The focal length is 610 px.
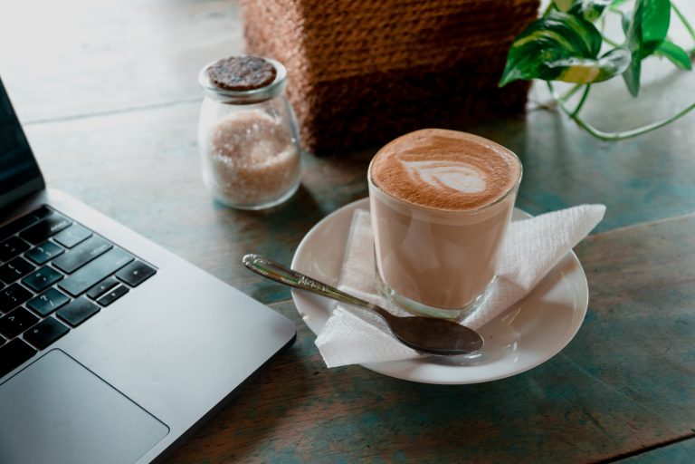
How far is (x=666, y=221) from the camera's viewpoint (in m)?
0.60

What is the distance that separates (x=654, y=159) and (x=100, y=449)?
62 cm

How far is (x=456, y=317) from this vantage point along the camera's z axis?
0.50m

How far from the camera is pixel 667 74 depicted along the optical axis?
2.72ft

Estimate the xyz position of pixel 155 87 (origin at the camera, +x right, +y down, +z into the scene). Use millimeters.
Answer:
(-261, -196, 836)

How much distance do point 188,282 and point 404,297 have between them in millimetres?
180

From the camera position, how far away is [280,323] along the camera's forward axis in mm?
476

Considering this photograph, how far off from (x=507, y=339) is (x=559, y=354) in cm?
5

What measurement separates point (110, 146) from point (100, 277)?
0.28 metres

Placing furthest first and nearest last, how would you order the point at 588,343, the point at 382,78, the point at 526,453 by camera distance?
the point at 382,78
the point at 588,343
the point at 526,453

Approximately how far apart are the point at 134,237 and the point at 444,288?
0.94 ft

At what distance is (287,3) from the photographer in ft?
2.07

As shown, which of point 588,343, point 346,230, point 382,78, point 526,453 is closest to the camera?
point 526,453

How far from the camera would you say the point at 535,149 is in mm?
715

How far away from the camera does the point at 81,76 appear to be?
86cm

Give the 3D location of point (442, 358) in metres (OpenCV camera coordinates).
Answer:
(0.07, 0.09, 0.45)

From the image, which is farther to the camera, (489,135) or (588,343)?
(489,135)

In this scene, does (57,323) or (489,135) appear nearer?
(57,323)

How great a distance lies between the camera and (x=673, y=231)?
0.59 m

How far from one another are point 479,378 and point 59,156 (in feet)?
1.83

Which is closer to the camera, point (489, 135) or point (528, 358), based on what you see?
point (528, 358)

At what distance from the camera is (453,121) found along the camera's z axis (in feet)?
2.48

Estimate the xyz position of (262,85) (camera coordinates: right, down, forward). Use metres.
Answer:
(-0.08, -0.14, 0.58)
